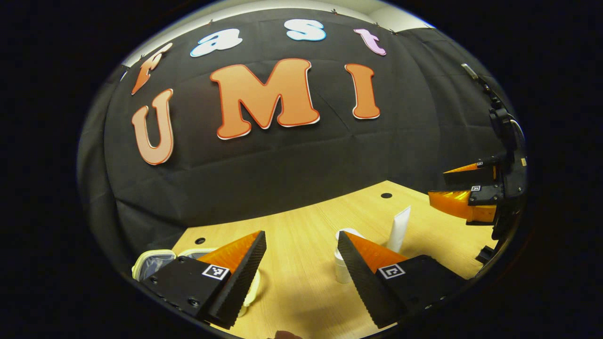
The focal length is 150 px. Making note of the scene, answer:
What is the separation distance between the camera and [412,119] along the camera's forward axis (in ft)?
2.301

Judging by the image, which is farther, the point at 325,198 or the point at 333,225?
the point at 325,198

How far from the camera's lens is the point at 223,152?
0.495 meters

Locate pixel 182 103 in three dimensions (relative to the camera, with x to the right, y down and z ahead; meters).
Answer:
(-0.432, -0.284, 0.366)

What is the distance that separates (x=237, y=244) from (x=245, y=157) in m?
0.465

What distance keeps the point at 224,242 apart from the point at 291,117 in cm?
59.4

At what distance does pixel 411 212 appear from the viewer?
46.5 centimetres

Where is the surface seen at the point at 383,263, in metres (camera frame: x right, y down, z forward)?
(0.057, 0.072, 0.074)

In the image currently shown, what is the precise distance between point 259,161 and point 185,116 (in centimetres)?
36.1

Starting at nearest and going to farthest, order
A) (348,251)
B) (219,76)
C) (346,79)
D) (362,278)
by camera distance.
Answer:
1. (362,278)
2. (348,251)
3. (219,76)
4. (346,79)

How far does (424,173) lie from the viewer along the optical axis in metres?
0.884

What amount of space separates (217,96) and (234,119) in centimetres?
12.4

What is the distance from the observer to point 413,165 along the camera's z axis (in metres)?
0.808

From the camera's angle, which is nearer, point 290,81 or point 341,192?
point 290,81

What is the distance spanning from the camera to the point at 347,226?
1.570ft

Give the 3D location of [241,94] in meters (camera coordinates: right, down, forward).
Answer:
(-0.202, -0.300, 0.426)

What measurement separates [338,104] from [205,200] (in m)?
0.729

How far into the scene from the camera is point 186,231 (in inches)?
21.85

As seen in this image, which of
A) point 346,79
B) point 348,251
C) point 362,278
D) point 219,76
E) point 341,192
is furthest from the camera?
point 341,192

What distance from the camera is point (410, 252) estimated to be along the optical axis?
292 mm

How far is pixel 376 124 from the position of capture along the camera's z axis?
62.6 cm

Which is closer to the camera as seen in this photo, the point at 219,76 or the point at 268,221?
the point at 219,76

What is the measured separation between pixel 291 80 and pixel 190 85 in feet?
1.264
